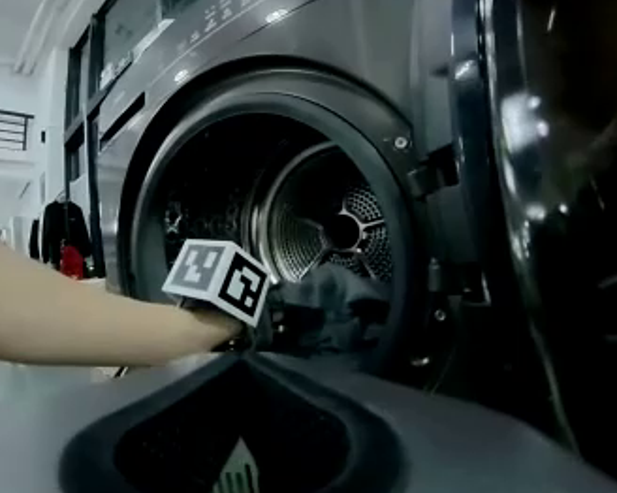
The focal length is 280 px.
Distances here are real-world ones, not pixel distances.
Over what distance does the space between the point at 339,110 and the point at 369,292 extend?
219 millimetres

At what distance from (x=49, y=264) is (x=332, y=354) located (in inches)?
122.24

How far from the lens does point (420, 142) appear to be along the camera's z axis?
0.594ft

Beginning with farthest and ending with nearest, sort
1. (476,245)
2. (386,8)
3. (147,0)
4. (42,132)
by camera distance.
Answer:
(42,132) → (147,0) → (386,8) → (476,245)

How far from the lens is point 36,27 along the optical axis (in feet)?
7.536

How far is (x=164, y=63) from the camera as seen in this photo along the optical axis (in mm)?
318

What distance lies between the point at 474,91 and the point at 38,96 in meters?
5.943

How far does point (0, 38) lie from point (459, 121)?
635.7 cm

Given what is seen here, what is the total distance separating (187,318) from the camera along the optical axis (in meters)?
0.256

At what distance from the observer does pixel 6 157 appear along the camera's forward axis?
104.46 inches

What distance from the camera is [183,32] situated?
300 millimetres

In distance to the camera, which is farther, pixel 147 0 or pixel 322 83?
pixel 147 0

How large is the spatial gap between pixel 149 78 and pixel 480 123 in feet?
1.412

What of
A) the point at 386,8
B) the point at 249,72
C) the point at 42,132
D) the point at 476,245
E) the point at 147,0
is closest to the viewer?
the point at 476,245

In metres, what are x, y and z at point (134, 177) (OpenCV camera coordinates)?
(-0.269, -0.105, 0.378)

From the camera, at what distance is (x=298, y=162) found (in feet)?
2.468

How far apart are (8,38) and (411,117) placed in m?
6.280

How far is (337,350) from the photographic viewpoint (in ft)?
1.182

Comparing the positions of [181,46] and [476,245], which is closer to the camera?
[476,245]

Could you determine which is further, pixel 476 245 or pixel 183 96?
pixel 183 96

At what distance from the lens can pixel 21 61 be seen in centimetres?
268.3

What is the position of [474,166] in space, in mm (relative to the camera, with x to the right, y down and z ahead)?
(84, -37, 134)

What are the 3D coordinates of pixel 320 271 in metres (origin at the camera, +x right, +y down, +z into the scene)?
(0.018, 0.036, 0.408)
